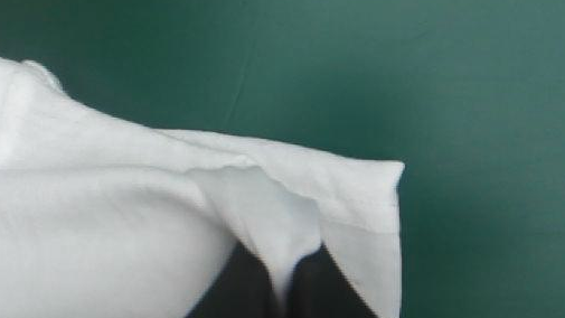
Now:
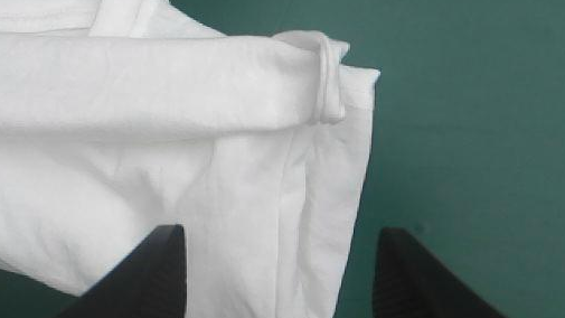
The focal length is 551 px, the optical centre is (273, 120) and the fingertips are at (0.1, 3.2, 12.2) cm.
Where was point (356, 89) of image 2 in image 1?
[366, 200]
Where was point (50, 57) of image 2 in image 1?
out of view
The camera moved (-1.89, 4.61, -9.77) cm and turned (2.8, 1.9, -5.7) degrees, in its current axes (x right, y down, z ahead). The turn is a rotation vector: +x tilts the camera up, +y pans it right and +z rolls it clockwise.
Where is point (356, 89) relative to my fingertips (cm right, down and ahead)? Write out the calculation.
In image 1: (366, 200)
Lens distortion: small
With the camera's turn undone = (366, 200) rotated by (-2.8, -1.9, 5.7) degrees = (338, 235)
Disparity in y = 235 - 89 = 146 px
Pixels from centre = 235 - 120 = 115 px
Depth = (focal length × move down - pixels from centre × move ahead) / disparity = (551 × 4.61 - 115 × (-9.77)) / 146 = (2540.11 - (-1123.55)) / 146 = 3663.66 / 146 = 25.1 cm
Right of the camera = (x - centre x) × depth / focal length = (356 - 273) × 25.1 / 551 = 3.8 cm
Down from the camera = (y - centre y) × depth / focal length = (89 - 120) × 25.1 / 551 = -1.4 cm
Offset = (right, down, depth) - fingertips = (3.8, -1.4, 25.1) - (0.1, 3.2, 12.2) = (3.7, -4.6, 12.9) cm
Between the fingers? no
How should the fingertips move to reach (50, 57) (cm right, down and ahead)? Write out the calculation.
In image 1: out of view, so can't triangulate
Depth ≈ 24.9 cm
Right of the camera = (x - centre x) × depth / focal length = (50 - 273) × 24.9 / 551 = -10.1 cm
Down from the camera = (y - centre y) × depth / focal length = (57 - 120) × 24.9 / 551 = -2.8 cm
Offset = (right, down, depth) - fingertips = (-10.1, -2.8, 24.9) - (0.1, 3.2, 12.2) = (-10.2, -6.0, 12.7) cm
Between the fingers? no
